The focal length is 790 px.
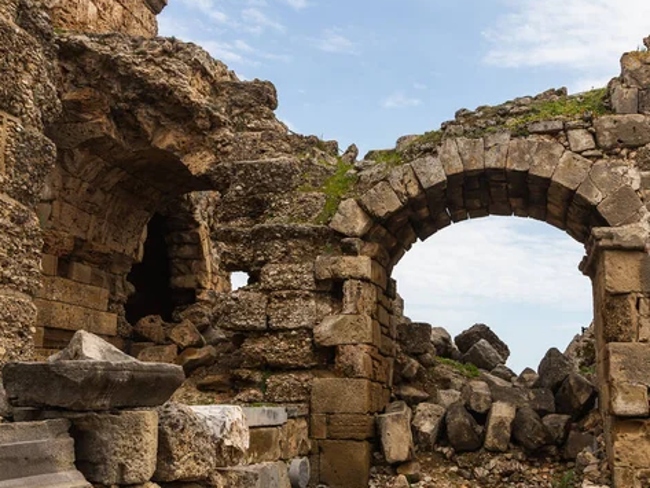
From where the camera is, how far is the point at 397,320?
34.6 ft

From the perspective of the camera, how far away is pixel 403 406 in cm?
863

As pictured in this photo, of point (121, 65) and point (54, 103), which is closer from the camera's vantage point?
point (54, 103)

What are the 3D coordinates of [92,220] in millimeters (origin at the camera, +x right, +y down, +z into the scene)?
(-2807, -282, 9530)

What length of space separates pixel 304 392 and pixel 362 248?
1637mm

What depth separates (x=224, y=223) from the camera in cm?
896

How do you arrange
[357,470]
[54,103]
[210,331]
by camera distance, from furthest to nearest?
[210,331]
[357,470]
[54,103]

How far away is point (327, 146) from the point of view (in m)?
9.46

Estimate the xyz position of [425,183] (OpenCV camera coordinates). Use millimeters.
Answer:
(1044, -629, 8203)

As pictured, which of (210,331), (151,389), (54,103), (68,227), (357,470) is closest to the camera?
(151,389)

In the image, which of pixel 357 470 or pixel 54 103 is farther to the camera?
pixel 357 470

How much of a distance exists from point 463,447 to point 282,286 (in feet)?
8.89

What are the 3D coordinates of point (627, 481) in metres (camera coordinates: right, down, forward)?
(2.69, 2.11, 6.98)

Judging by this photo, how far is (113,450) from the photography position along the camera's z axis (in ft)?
8.69

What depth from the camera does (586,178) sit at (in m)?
7.70

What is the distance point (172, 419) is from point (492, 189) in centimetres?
616

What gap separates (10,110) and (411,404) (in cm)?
712

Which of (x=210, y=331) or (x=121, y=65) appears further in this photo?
(x=210, y=331)

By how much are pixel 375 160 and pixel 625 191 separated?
269cm

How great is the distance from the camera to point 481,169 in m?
8.06

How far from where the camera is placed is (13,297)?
304 cm

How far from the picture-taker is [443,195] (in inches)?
340

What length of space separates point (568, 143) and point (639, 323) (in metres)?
1.92
